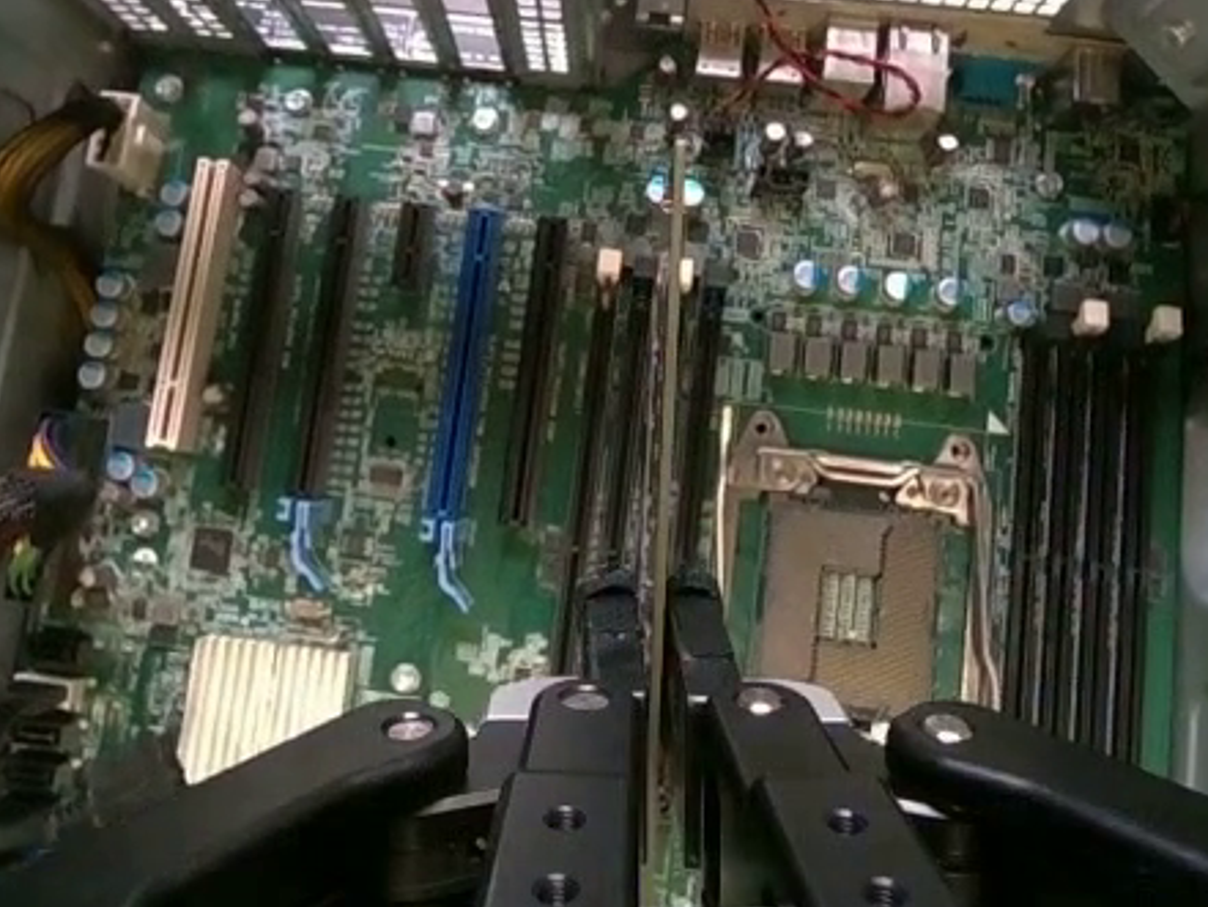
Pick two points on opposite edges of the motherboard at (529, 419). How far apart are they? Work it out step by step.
True size ≈ 27.0 cm
Opposite edges: (76, 418), (1021, 422)
Apparent size = √((1021 - 76)² + (422 - 418)²) = 945 px
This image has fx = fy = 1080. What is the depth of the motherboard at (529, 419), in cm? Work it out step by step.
Depth = focal length × true size / apparent size = 1080 × 27.0 / 945 = 30.9 cm
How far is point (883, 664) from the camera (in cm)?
29.7
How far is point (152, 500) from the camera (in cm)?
31.4
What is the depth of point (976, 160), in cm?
32.2
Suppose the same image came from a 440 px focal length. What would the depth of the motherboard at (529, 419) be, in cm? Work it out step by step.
Depth = focal length × true size / apparent size = 440 × 27.0 / 945 = 12.6 cm
